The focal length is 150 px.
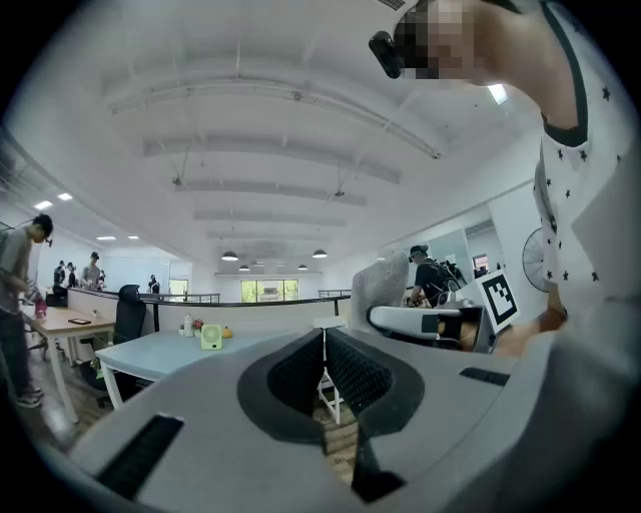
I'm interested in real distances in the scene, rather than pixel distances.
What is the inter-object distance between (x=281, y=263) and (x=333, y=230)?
2613 mm

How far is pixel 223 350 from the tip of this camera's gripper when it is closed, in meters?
1.055

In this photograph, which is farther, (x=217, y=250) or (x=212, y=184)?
(x=217, y=250)

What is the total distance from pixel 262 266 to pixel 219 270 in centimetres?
201.2

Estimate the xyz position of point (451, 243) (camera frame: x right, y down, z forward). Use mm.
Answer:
(3804, -304, 3586)

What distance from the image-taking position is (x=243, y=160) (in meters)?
2.644

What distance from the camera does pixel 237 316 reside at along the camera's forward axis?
121.4cm

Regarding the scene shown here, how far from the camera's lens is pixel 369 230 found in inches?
188.31

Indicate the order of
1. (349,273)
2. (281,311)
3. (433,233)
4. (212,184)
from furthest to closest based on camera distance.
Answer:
1. (349,273)
2. (433,233)
3. (212,184)
4. (281,311)

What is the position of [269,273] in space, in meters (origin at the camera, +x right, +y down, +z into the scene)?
(-2.141, 0.795, 6.234)

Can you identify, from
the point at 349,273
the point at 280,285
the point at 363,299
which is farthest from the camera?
the point at 280,285

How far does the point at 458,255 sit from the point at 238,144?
18.960 ft

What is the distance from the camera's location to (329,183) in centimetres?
371.1

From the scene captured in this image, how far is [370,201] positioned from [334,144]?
2.517 metres

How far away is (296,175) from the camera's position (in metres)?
3.345

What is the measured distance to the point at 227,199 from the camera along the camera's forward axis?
3825 mm

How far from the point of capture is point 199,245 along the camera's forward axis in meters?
4.724

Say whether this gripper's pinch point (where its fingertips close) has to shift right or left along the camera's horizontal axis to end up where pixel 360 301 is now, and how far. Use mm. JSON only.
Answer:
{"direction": "right", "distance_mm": 41}

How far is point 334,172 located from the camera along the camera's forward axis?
129.95 inches

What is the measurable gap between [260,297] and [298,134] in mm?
5758

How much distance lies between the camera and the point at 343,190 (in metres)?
3.984

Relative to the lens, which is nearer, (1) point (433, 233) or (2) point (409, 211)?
(2) point (409, 211)

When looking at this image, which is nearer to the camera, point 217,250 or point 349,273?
point 349,273

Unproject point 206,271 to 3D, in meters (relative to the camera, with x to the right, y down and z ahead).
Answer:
(-4.773, 0.702, 5.490)

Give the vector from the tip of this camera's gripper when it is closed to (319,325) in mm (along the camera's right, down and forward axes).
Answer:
(-10, 608, 1225)

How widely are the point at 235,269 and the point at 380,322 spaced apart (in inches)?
282.43

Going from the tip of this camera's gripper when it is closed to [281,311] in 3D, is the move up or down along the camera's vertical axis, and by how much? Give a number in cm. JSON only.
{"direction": "down", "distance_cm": 48.3}
